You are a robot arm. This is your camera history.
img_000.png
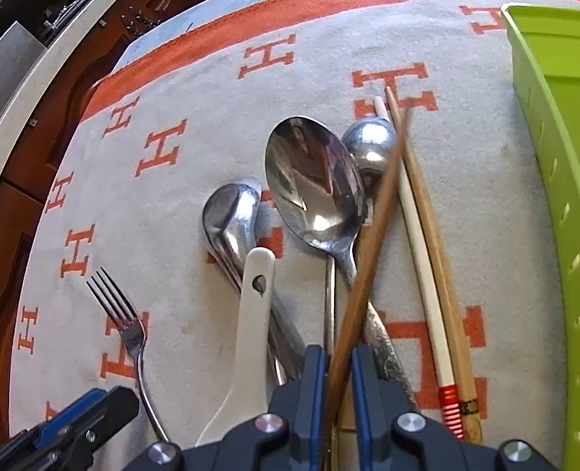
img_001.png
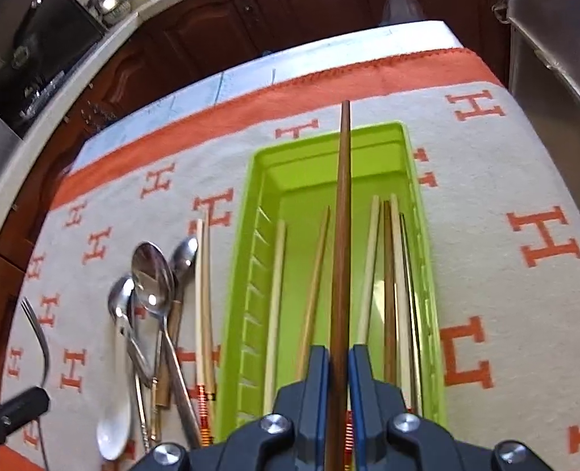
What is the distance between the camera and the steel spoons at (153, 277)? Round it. 27 cm.
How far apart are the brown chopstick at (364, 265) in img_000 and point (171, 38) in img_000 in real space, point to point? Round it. 40 cm.
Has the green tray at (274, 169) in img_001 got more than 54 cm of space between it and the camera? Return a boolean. False
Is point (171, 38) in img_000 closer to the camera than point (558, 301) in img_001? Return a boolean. False
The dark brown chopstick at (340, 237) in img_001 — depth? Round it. 14 cm.
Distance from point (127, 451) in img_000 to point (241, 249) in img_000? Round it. 14 cm.
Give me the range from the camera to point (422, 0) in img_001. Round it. 79 cm.
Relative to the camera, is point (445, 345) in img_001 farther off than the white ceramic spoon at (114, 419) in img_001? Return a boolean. False
